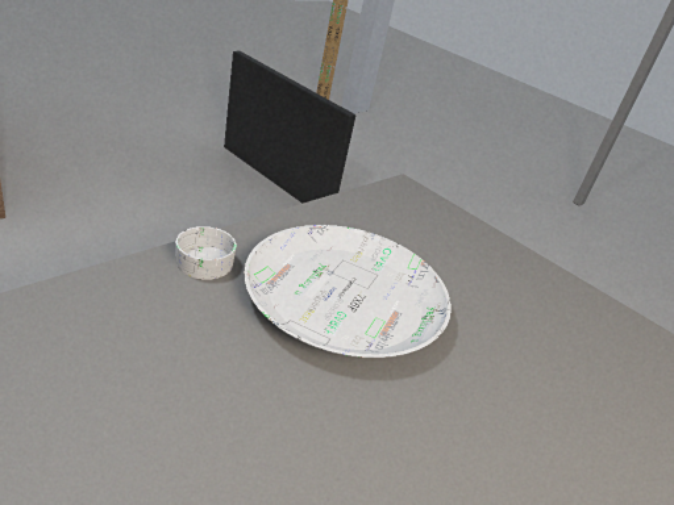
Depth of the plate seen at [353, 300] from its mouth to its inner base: 1.7 cm
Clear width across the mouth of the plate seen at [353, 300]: 21.8 cm
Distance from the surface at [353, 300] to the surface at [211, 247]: 17.5 cm
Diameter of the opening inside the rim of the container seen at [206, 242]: 6.0 cm
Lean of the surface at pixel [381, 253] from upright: 58°
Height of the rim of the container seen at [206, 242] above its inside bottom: 2.4 cm
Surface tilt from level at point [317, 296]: 0°
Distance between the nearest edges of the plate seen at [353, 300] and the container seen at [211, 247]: 1.6 cm
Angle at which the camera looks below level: 33°
